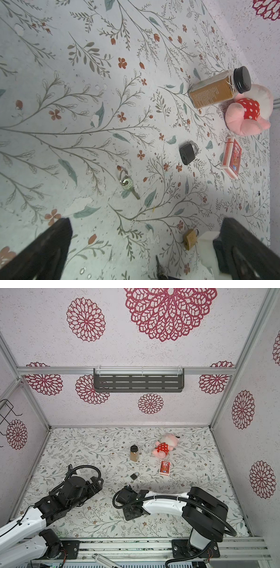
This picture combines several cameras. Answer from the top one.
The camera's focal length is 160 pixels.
The lateral offset of the black padlock at (187, 152) from the gripper fingertips is 8.1 cm to the right.
The lateral correction needed for the ringed key at (127, 184) is to the left.
For the fingertips to be even with the ringed key at (127, 184), the arm must advance 11.3 cm.
Looking down the gripper's axis, the fingertips are behind the black padlock at (187, 152) by 19.7 cm.
